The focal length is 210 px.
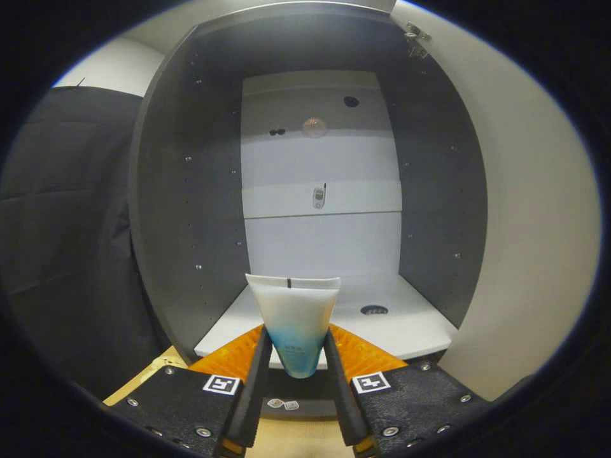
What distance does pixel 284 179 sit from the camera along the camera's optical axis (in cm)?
43.1

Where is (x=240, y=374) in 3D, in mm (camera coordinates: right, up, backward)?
(-31, -79, -72)

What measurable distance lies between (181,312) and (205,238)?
12.6 centimetres

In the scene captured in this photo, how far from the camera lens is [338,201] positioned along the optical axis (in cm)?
42.8

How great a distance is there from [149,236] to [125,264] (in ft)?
2.603

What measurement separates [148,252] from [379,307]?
32.7 centimetres

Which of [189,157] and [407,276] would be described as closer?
[189,157]

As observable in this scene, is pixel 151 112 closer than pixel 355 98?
Yes

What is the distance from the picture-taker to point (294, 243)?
1.467ft

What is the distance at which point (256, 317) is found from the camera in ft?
0.975

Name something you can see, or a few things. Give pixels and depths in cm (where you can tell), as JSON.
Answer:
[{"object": "metal hinge", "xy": [416, 39]}, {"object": "pale cabinet door", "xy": [524, 210]}, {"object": "open dark-grey cabinet", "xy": [186, 210], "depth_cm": 23.2}]

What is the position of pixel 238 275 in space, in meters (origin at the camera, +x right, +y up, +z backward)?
(-0.132, -0.104, -0.387)

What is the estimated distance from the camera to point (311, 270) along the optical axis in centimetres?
45.4

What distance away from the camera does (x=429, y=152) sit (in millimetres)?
269

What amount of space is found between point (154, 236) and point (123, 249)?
792mm

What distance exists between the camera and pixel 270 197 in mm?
436

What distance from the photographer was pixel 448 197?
239 mm

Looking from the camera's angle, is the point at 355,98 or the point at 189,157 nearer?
the point at 189,157
